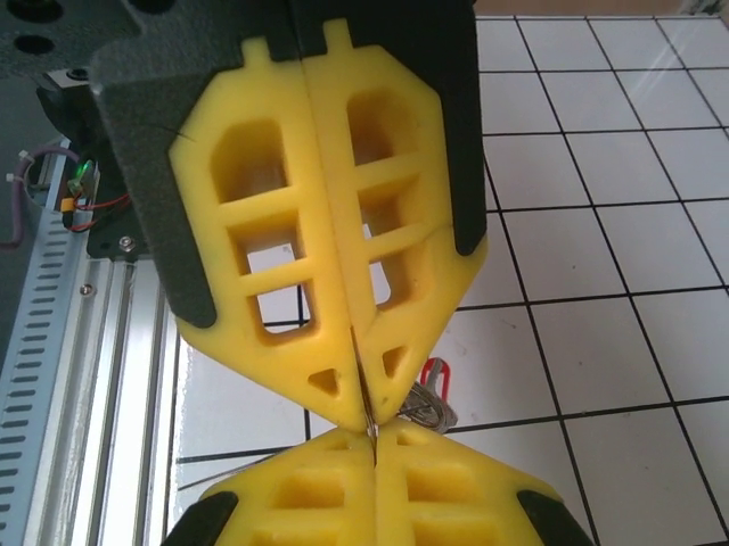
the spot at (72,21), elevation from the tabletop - 30.9 cm.
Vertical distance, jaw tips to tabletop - 25.9 cm.
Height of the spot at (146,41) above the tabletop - 31.9 cm.
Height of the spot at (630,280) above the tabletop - 0.0 cm.
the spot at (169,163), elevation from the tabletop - 30.9 cm.
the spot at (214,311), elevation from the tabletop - 29.4 cm.
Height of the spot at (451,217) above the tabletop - 29.8 cm.
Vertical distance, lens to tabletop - 35.7 cm.
